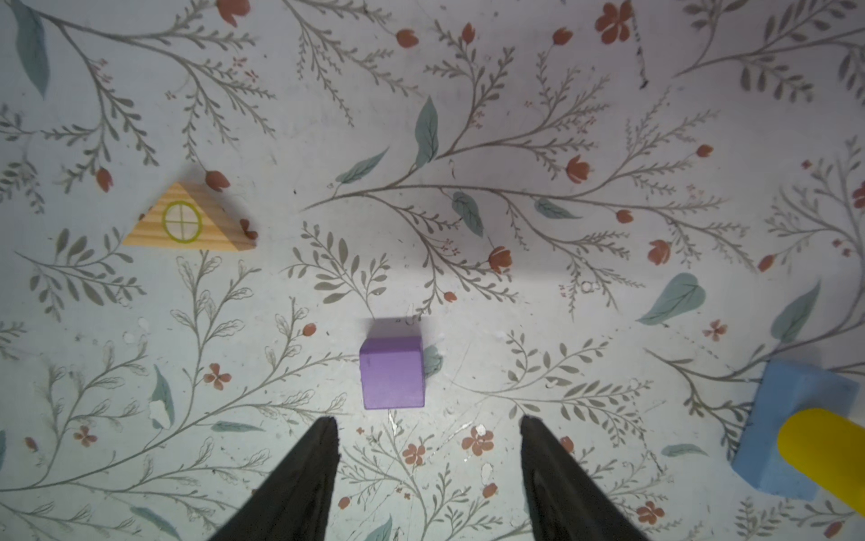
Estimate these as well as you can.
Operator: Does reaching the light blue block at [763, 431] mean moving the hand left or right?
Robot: right
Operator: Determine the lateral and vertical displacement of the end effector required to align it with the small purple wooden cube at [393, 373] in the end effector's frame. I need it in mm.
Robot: 16 millimeters to the left / 23 millimeters down
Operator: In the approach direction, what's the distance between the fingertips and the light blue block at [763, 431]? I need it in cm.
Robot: ~3.6 centimeters
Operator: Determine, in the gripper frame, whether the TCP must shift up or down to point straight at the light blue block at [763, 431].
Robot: down
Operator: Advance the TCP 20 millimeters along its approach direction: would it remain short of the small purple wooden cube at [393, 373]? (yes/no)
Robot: yes
